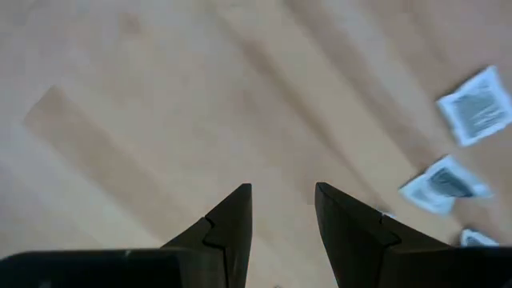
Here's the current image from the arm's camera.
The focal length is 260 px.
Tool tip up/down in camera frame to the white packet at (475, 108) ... up
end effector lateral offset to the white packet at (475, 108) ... 176 mm right
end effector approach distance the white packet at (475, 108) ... 122 mm
